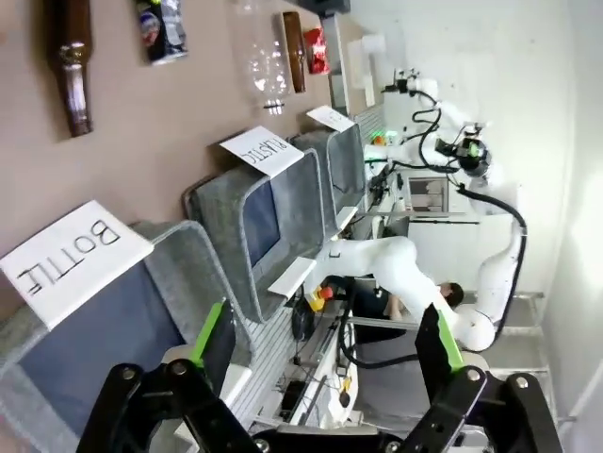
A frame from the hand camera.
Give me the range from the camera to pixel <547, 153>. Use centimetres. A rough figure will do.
218 cm
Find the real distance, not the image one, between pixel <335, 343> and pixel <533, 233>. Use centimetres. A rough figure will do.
236 cm
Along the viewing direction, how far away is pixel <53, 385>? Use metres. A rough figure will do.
0.26 m
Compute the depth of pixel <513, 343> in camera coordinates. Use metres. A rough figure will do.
2.56 m
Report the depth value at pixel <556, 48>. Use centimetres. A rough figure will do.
181 cm
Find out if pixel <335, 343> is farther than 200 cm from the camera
No
